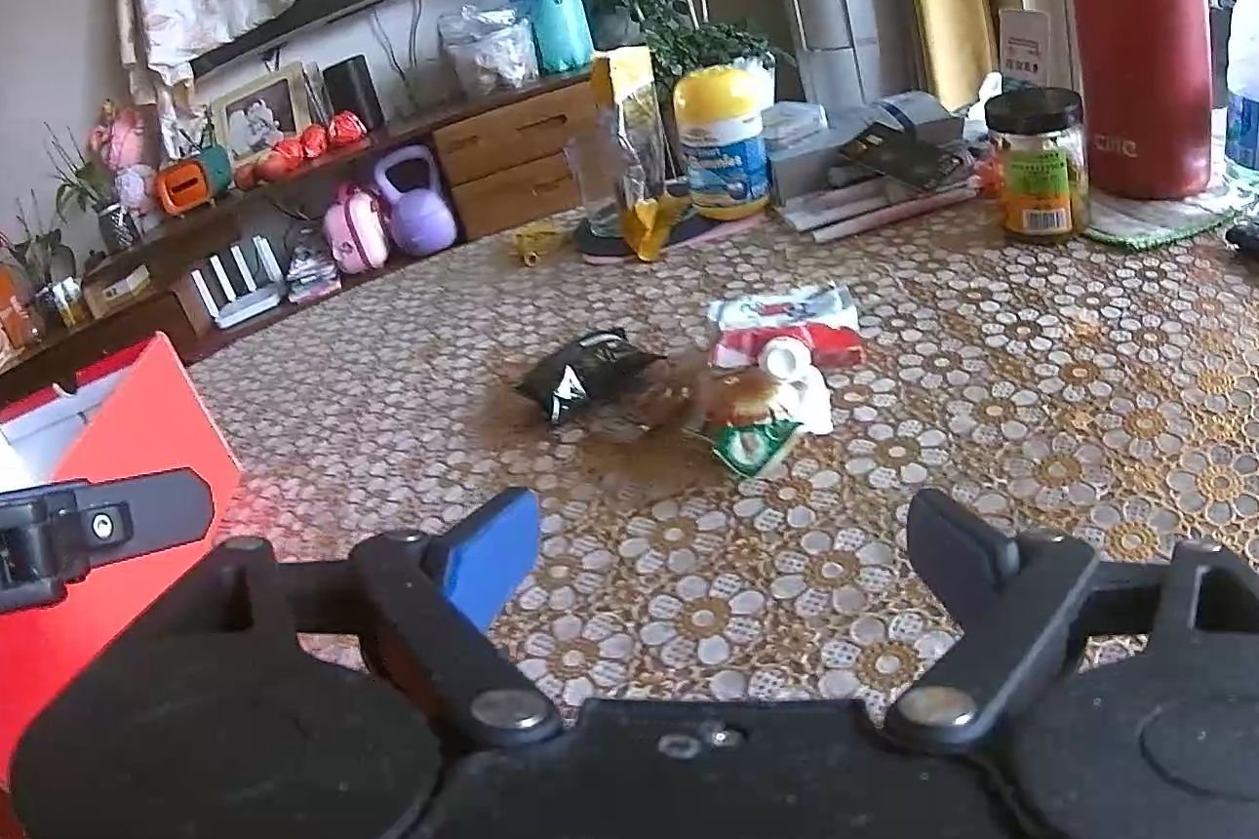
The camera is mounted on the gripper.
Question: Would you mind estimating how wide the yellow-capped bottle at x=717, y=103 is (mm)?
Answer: 56 millimetres

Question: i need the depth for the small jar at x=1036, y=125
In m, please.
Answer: 0.37 metres

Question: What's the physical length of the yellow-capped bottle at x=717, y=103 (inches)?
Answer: 4 inches

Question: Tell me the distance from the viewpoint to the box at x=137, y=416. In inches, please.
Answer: 11 inches

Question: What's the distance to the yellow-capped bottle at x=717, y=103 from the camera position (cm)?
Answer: 47 centimetres

